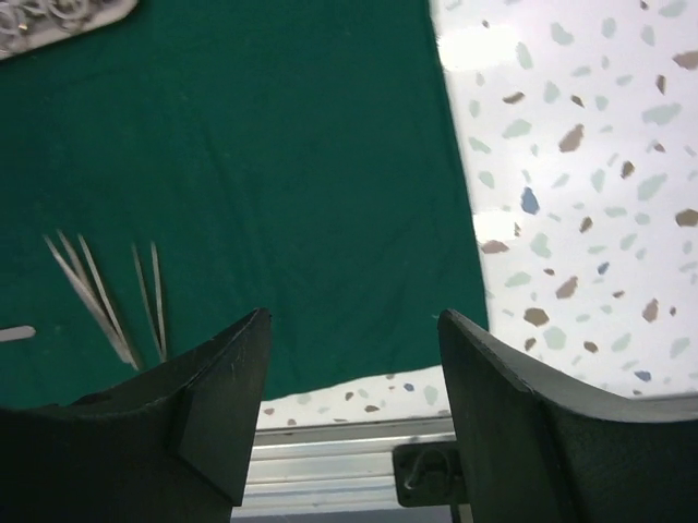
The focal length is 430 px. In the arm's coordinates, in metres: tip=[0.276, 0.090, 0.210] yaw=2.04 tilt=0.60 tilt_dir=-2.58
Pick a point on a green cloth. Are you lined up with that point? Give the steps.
Green cloth: pixel (269, 141)
Going straight down, the gripper lands at: (372, 221)
Gap right in the image ≈ -0.079 m
Gap up in the image ≈ 0.061 m
Image right, in the arm's axes = (cos(yaw), sin(yaw)) = (cos(2.04), sin(2.04)) = (-0.452, 0.892)
Image up, in the arm's axes = (-sin(yaw), cos(yaw)) = (-0.892, -0.452)
Move = gap right · image right + gap up · image up = -0.079 · (-0.452, 0.892) + 0.061 · (-0.892, -0.452) = (-0.019, -0.098) m
Target = tip + move = (0.276, 0.090) + (-0.019, -0.098) = (0.257, -0.008) m
Length of the move = √((-0.019)² + (-0.098)²) = 0.100 m
Lined up (within 0.02 m)? 0.100 ≥ 0.02, so no
